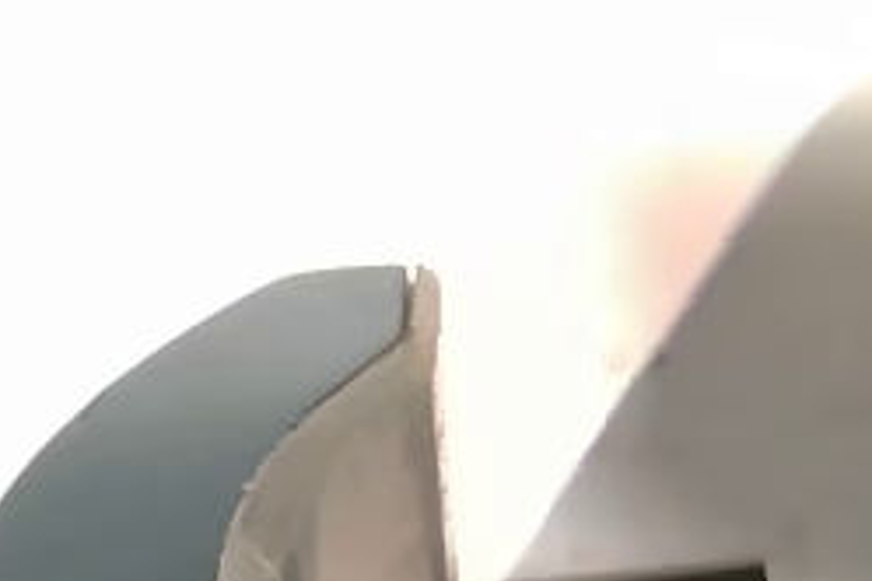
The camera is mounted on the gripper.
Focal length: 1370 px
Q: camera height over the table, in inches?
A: 7.2
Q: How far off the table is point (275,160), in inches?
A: 0.0
